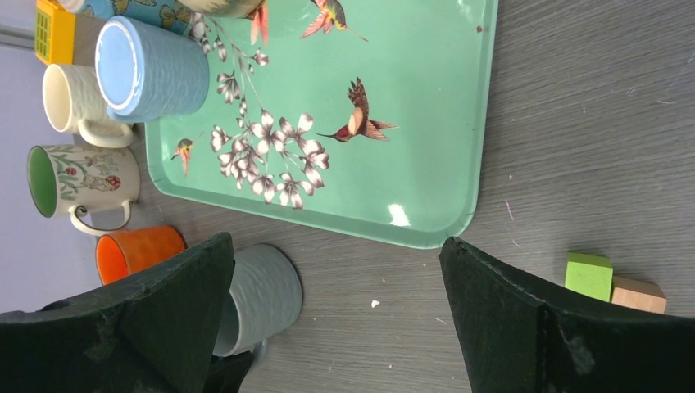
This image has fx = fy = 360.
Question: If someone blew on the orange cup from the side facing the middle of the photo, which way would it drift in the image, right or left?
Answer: left

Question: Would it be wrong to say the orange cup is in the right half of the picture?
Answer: yes

